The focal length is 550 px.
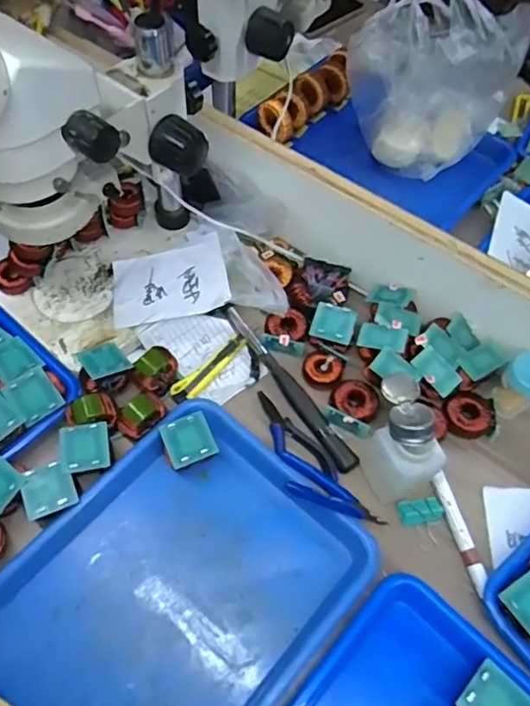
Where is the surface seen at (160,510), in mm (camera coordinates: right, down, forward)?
(-103, 156, 545)

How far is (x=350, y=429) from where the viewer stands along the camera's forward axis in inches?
23.19

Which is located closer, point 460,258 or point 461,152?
point 460,258

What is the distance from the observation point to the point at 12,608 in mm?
487

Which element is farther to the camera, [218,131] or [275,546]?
[218,131]

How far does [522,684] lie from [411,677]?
0.288ft

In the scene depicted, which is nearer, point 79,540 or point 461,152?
point 79,540

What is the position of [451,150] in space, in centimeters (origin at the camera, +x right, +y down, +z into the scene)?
(25.7, -28.0, 76.4)

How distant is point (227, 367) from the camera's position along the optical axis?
631mm

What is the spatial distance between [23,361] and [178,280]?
0.190 meters

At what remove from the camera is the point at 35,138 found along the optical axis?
0.413 meters

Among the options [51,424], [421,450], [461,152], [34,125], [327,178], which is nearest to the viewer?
[34,125]

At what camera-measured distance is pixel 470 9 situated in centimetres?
65.4

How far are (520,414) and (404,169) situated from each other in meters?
0.370

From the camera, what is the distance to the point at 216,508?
55.0 centimetres

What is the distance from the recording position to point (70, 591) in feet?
1.636

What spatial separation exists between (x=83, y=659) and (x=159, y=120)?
1.637 ft

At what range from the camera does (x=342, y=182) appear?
0.620 metres

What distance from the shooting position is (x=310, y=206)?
64.2 cm

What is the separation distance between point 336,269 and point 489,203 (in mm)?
286

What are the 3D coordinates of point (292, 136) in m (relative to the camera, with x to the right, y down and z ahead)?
(0.039, -0.305, 0.777)

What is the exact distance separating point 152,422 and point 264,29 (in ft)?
1.558

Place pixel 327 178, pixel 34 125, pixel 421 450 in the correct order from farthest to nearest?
1. pixel 327 178
2. pixel 421 450
3. pixel 34 125
